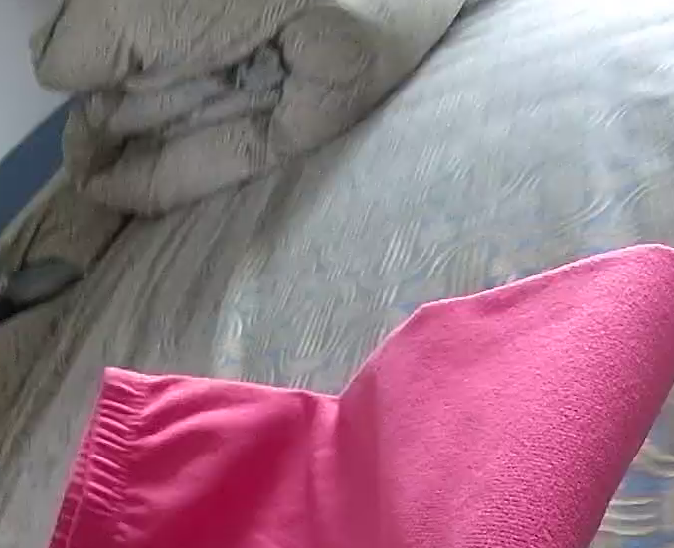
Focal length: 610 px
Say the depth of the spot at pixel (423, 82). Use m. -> approximately 0.713 meters
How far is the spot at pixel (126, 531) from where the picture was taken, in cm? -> approximately 23.2 centimeters
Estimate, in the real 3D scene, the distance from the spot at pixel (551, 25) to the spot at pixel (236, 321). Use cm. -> approximately 47.1 centimeters
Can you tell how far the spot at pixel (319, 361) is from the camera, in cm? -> approximately 40.1 centimeters
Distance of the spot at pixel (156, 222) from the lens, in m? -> approximately 0.985 meters
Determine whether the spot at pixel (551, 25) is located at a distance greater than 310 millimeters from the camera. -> yes
